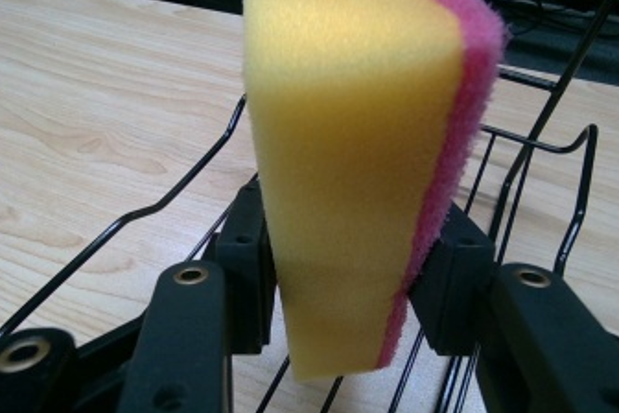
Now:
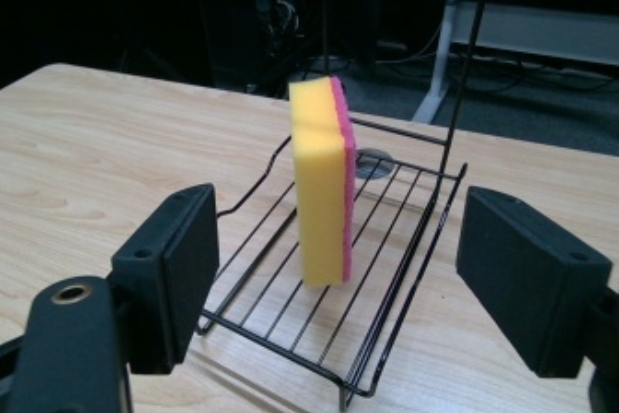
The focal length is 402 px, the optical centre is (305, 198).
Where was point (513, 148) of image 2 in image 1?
[616, 100]
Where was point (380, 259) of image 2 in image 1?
hidden
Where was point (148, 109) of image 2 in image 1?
[69, 29]
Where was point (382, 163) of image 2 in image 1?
hidden
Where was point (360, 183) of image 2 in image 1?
hidden
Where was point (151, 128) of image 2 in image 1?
[70, 56]
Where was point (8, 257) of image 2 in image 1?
out of view
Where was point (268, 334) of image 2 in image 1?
out of view
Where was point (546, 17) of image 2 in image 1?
out of view
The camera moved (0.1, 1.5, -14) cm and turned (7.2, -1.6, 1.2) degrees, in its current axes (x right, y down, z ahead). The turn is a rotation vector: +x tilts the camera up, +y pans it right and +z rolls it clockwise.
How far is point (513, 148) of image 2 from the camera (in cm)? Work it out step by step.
Same point in image 1: (616, 100)
Lens distortion: small
With the camera's turn undone = (616, 100) rotated by (-7.2, 1.6, -1.2) degrees = (625, 144)
Disparity in x = 625 - 513 = 112 px
Pixels from centre = 625 - 305 = 320 px
Depth = (focal length * move right - pixels from centre * move ahead) / disparity = (402 * 0.1 - 320 * (-14)) / 112 = (40.2 - (-4480)) / 112 = 4520.2 / 112 = 40.4 cm
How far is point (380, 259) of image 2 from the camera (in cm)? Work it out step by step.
Same point in image 1: hidden, so can't triangulate
Depth by eye ≈ 31.4 cm
